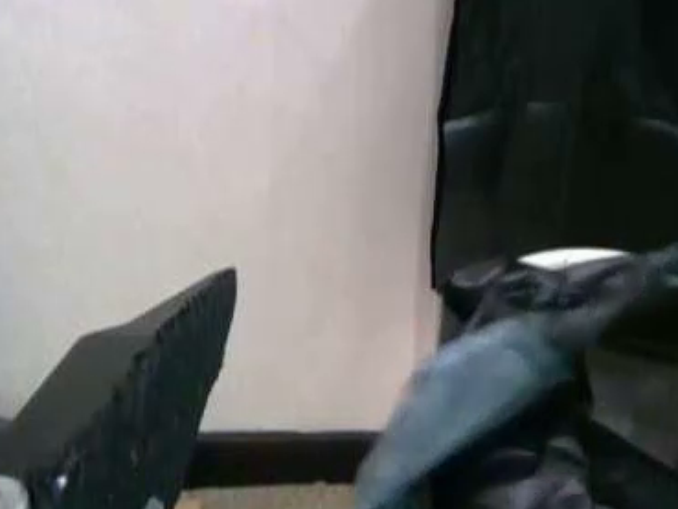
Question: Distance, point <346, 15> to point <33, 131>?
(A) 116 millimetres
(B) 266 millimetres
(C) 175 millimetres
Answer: (B)

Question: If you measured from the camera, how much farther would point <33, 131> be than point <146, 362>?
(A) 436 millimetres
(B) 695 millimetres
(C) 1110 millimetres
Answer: (A)

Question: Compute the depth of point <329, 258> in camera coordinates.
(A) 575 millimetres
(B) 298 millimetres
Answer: (A)

